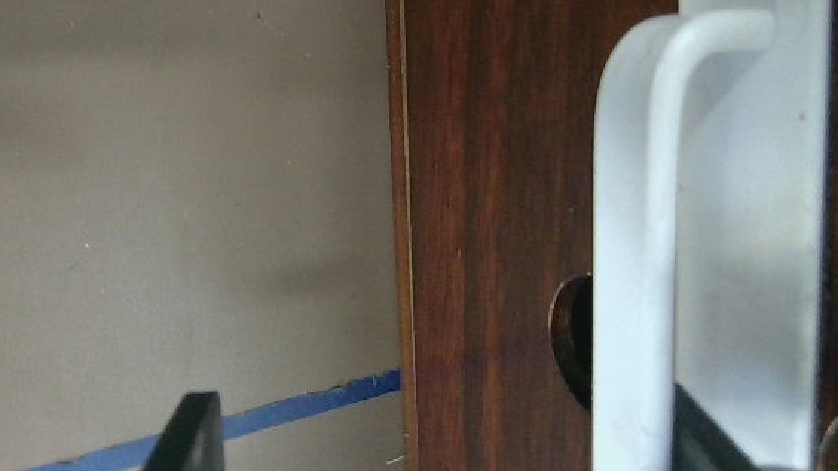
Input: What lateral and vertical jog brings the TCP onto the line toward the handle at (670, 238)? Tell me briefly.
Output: Move 3.8cm right and 4.8cm up to align with the handle at (670, 238).
